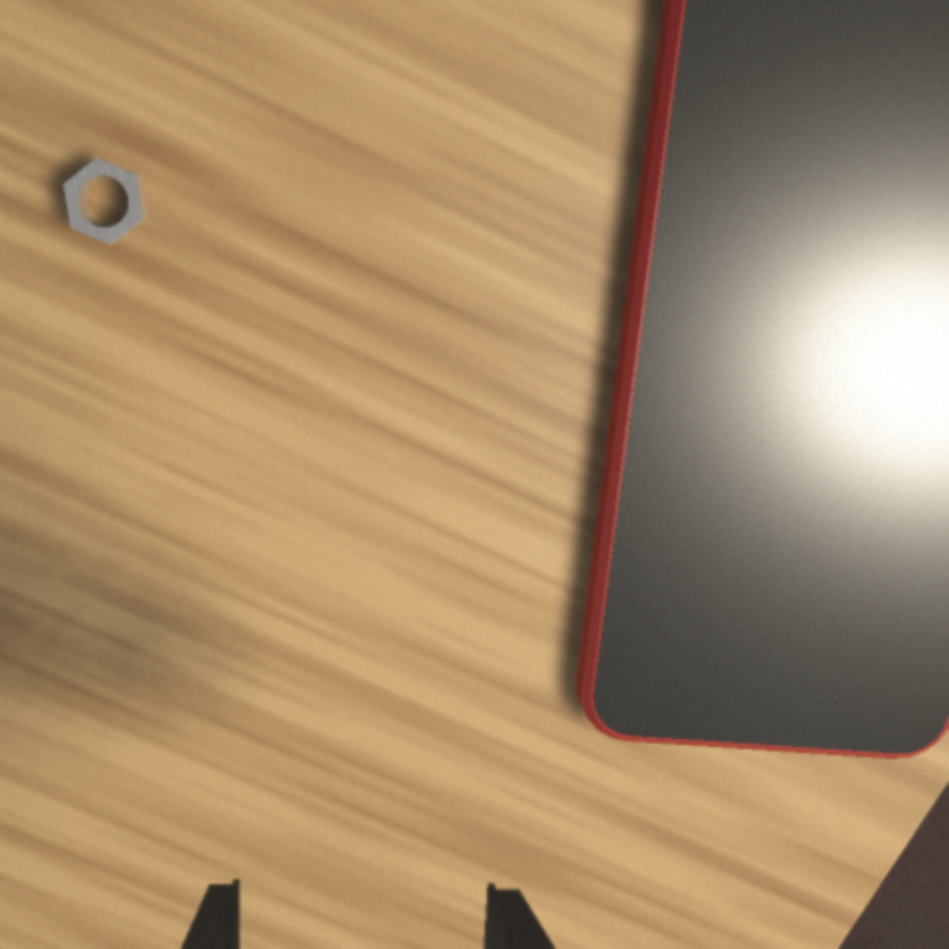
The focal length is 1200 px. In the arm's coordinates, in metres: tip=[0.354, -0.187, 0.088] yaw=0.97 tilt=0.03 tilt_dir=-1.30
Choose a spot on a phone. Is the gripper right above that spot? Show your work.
Phone: at (781, 390)
Going straight down, the gripper lands at: (351, 689)
Error right in the image: about 0.075 m
Error up in the image: about 0.064 m
Image right, in the arm's axes = (cos(yaw), sin(yaw)) = (cos(0.97), sin(0.97)) = (0.565, 0.825)
Image up, in the arm's axes = (-sin(yaw), cos(yaw)) = (-0.825, 0.565)
Move = error right * image right + error up * image up = 0.075 * (0.565, 0.825) + 0.064 * (-0.825, 0.565) = (-0.010, 0.098) m
New position = tip + move = (0.354, -0.187) + (-0.010, 0.098) = (0.344, -0.089) m
Length of the move = sqrt((-0.010)^2 + 0.098^2) = 0.099 m
Lined up (within 0.02 m)? 0.099 >= 0.02, so no
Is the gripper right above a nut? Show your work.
Nut: at (80, 208)
Going straight down, the gripper lands at: (351, 689)
Error right in the image: about -0.050 m
Error up in the image: about 0.093 m
Image right, in the arm's axes = (cos(yaw), sin(yaw)) = (cos(0.97), sin(0.97)) = (0.565, 0.825)
Image up, in the arm's axes = (-sin(yaw), cos(yaw)) = (-0.825, 0.565)
Move = error right * image right + error up * image up = -0.050 * (0.565, 0.825) + 0.093 * (-0.825, 0.565) = (-0.105, 0.011) m
New position = tip + move = (0.354, -0.187) + (-0.105, 0.011) = (0.249, -0.176) m
Length of the move = sqrt((-0.105)^2 + 0.011^2) = 0.106 m
Lined up (within 0.02 m)? 0.106 >= 0.02, so no
